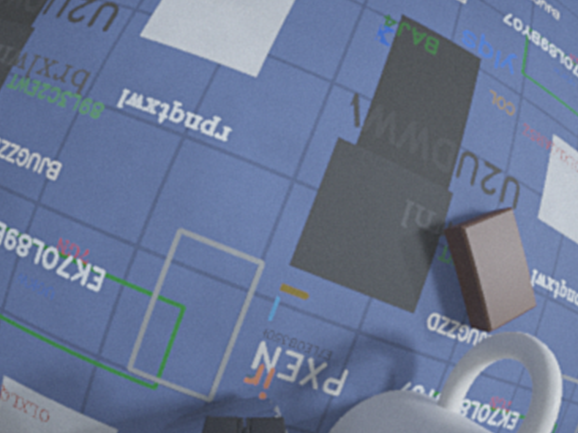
Q1. Estimate the distance between the camera and the block @ x=491, y=269.
A1. Around 15.8 centimetres

Q2. i need the depth for the point at x=416, y=70
A2. Around 18.0 centimetres

Q3. How far are the point at x=469, y=56 and the block @ x=491, y=269 from each other?
A3. Around 10.8 centimetres

Q4. Estimate how far from the lens the point at x=54, y=320 is.
A4. Around 14.3 centimetres

Q5. What's the depth to the point at x=469, y=56?
A5. Around 18.7 centimetres

